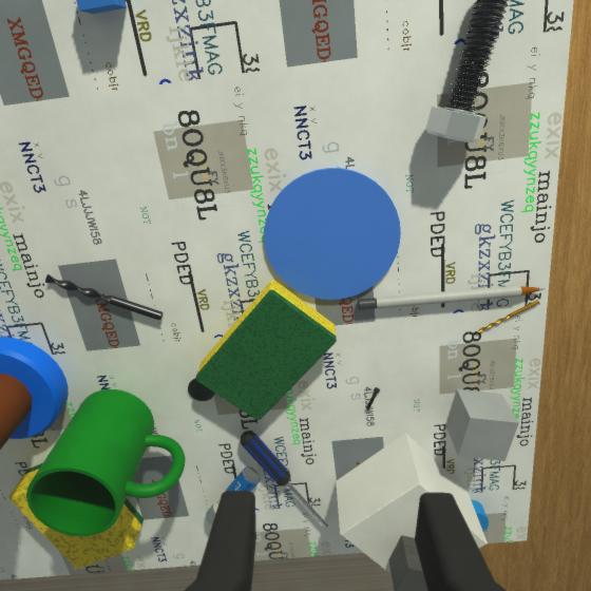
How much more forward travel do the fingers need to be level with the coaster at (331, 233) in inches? 10.5 inches
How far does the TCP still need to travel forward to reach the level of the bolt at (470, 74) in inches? 9.6 inches
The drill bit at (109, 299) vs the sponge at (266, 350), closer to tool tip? The sponge
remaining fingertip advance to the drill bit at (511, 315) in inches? 10.6 inches
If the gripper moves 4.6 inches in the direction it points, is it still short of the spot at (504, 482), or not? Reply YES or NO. YES
